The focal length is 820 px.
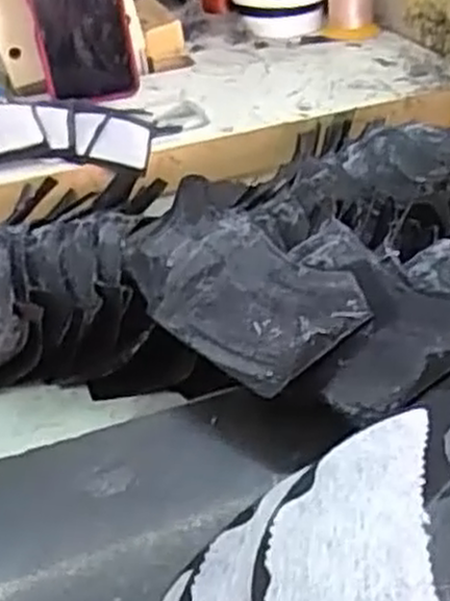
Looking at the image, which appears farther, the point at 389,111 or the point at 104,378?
the point at 389,111

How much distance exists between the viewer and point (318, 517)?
284 mm

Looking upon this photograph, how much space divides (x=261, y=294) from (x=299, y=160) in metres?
0.25

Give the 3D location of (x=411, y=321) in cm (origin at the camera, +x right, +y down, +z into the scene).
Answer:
(8.3, 0.9, 35.7)

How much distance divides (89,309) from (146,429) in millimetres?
104

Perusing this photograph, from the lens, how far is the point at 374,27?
861 millimetres

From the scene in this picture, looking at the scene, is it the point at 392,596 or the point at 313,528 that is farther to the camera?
the point at 313,528

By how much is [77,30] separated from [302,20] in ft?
0.86

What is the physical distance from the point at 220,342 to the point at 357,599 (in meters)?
0.16

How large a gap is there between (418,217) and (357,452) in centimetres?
23.4

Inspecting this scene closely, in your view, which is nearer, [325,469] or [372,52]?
[325,469]

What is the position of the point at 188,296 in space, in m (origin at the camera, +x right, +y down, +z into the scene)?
(-0.018, -0.002, 0.412)

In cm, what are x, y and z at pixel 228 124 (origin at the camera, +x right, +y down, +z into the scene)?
(0.4, -14.6, 68.8)

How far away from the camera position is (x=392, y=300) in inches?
14.40

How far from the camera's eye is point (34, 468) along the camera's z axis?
15.20 inches

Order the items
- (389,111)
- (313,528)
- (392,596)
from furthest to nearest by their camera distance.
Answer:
(389,111), (313,528), (392,596)

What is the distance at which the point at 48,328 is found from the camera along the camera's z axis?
1.567 feet

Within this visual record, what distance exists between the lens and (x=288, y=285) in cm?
39.1

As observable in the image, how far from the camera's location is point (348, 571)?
0.27 metres

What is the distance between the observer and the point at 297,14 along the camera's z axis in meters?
0.88

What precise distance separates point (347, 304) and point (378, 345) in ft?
0.08

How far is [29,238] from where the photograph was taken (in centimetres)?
53.5

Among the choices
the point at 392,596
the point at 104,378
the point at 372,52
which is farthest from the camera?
the point at 372,52
